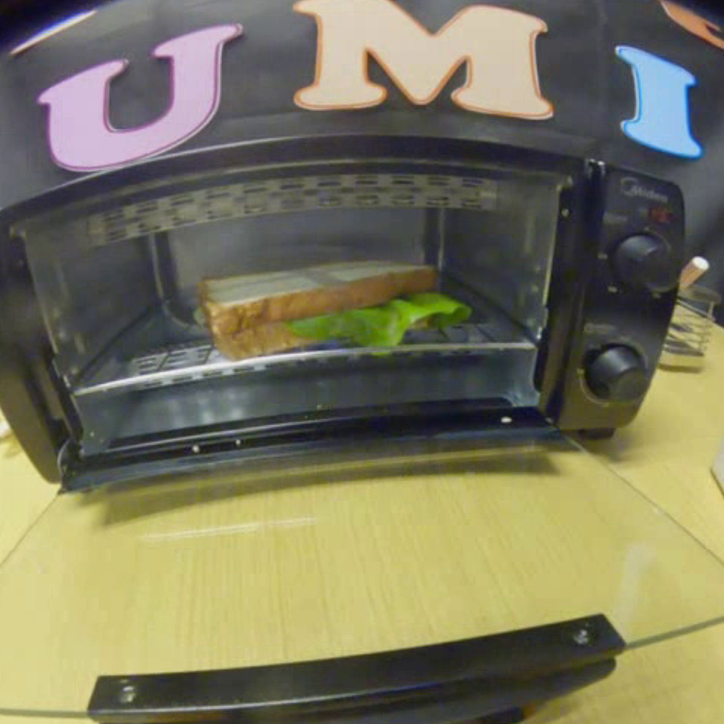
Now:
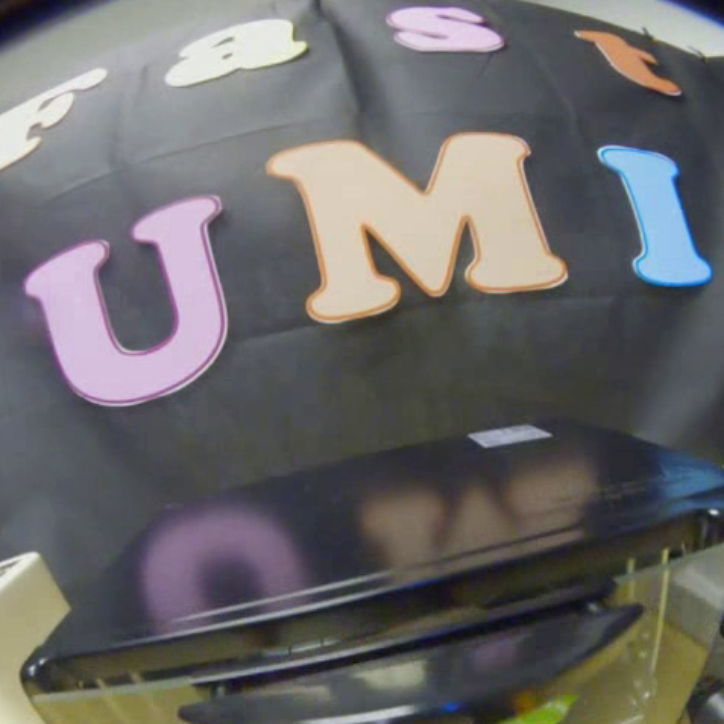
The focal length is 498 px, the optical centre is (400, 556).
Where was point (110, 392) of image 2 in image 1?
[88, 160]
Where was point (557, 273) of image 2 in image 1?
[542, 111]
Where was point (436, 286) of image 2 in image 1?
[421, 96]
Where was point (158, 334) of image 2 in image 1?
[149, 117]
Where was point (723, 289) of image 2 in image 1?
[710, 169]
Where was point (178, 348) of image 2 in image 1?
[164, 126]
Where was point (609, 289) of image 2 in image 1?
[591, 133]
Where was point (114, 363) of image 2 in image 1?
[100, 139]
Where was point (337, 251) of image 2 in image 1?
[336, 62]
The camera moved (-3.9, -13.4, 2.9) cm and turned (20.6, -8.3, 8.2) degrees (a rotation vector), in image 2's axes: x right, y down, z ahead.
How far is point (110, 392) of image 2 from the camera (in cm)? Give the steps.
Match in image 1: (88, 160)
Lens distortion: too large to triangulate
Depth ≈ 55.8 cm
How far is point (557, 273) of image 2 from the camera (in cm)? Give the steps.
Match in image 1: (542, 111)
Lens distortion: too large to triangulate
Depth ≈ 57.2 cm
